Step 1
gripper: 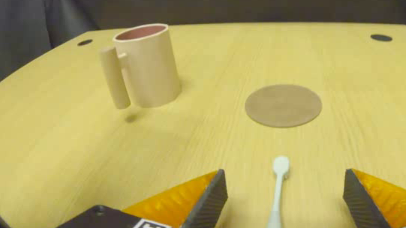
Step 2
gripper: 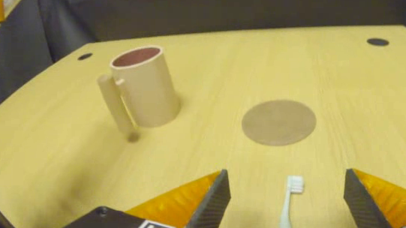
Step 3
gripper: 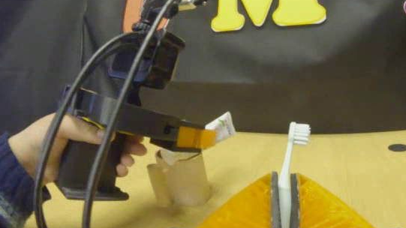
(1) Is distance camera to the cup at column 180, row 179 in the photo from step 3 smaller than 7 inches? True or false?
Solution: False
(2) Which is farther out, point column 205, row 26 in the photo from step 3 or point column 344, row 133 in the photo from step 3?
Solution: Point column 205, row 26 in the photo from step 3
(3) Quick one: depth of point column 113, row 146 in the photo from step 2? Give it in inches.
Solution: 12.4 inches
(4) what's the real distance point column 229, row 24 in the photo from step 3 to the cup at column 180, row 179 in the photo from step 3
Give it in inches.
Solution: 21.4 inches
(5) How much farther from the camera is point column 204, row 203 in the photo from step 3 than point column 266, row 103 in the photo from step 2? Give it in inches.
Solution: 2.1 inches
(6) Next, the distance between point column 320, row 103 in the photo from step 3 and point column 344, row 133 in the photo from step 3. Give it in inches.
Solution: 4.9 inches
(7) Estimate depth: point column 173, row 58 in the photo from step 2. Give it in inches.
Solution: 21.2 inches
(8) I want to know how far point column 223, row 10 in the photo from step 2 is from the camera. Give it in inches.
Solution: 23.9 inches
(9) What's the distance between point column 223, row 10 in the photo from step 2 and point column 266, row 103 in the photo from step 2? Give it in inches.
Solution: 16.3 inches
